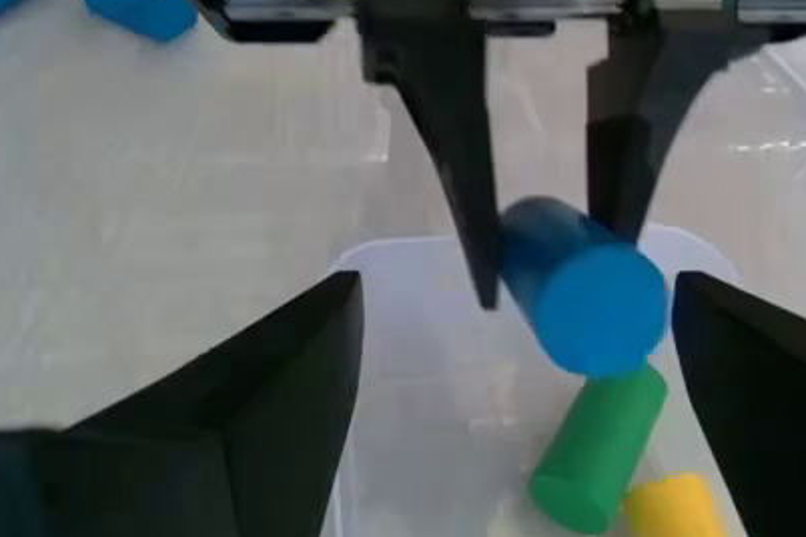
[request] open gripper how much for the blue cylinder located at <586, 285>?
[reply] Approximately 0.028 m.
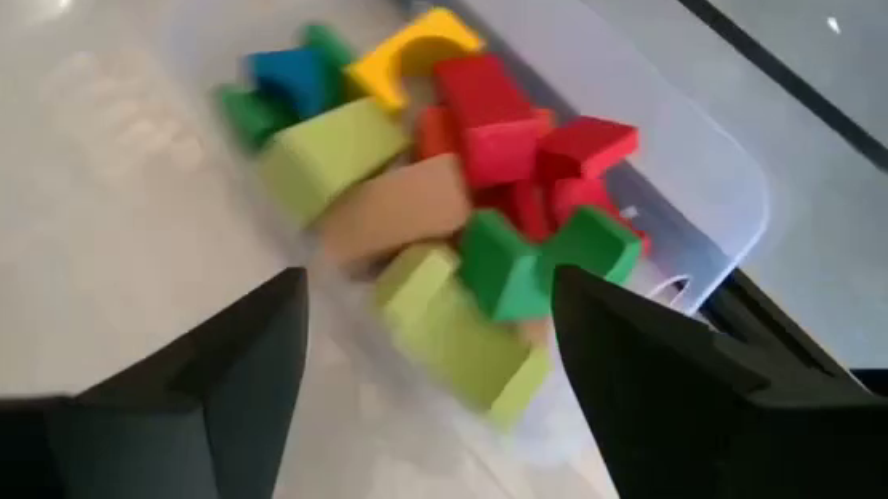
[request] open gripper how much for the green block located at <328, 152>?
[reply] Approximately 0.029 m.
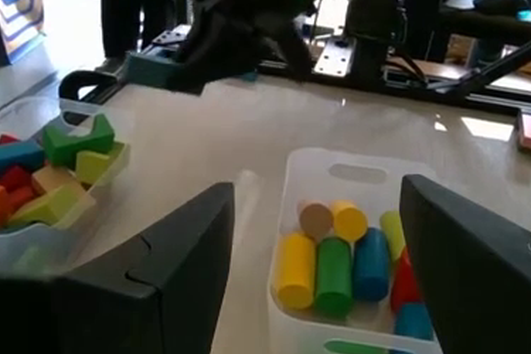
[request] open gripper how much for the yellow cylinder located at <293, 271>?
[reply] Approximately 0.033 m.
